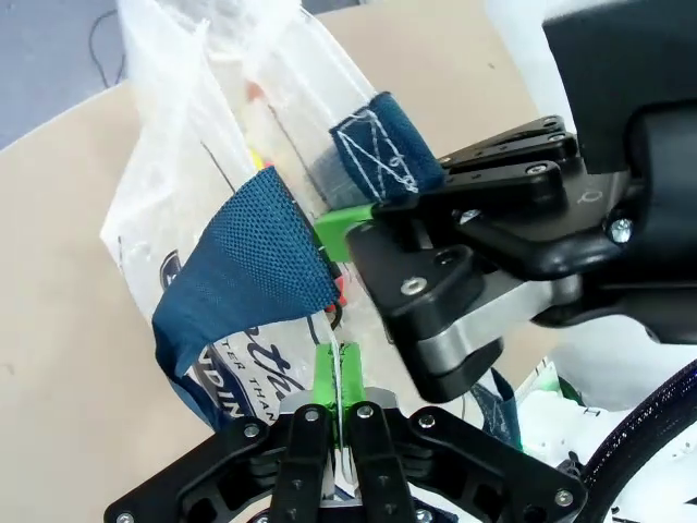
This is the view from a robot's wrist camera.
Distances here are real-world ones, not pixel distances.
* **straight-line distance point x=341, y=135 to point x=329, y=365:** 77 millimeters
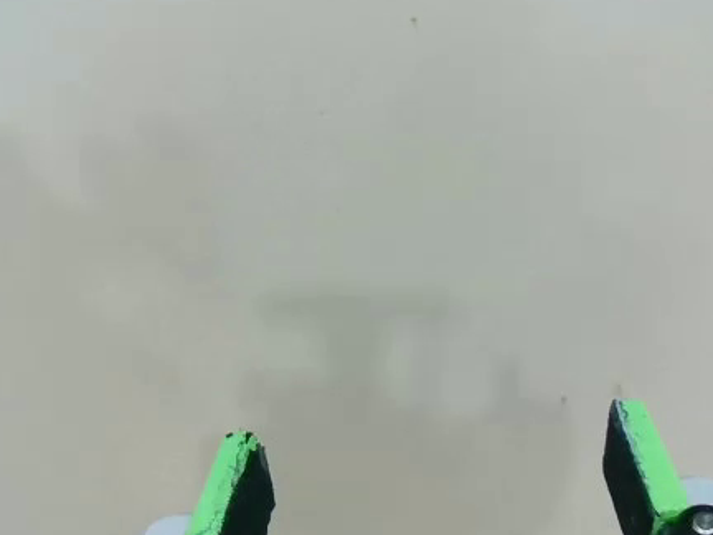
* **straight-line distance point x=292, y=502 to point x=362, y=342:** 76 millimeters
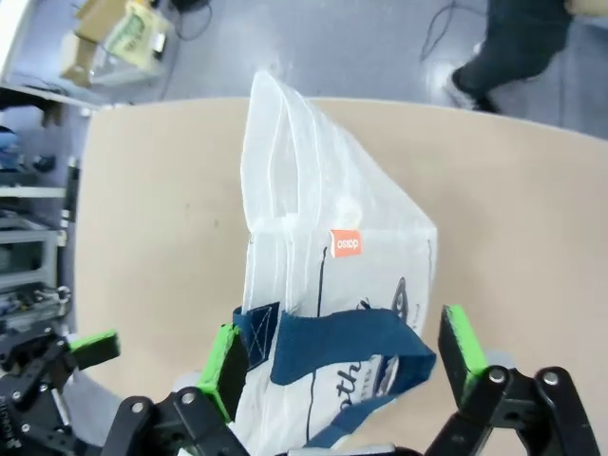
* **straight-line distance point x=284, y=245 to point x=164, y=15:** 2159 millimeters
